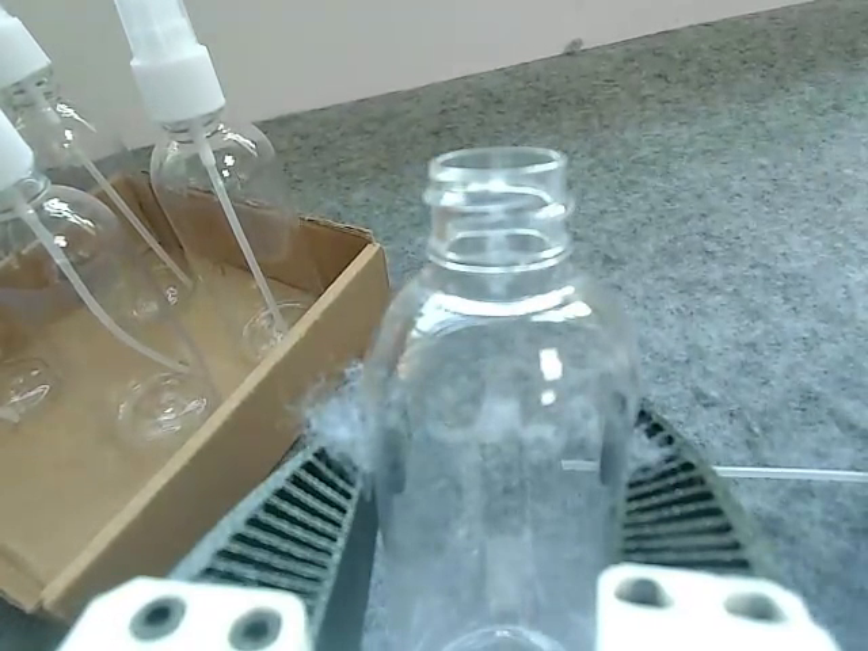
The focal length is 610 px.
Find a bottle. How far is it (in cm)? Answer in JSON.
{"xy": [212, 166], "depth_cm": 19.1}
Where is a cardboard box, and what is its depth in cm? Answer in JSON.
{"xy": [98, 511], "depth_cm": 21.0}
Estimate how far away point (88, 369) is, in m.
0.258
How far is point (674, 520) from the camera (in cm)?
9.5
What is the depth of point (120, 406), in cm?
24.2
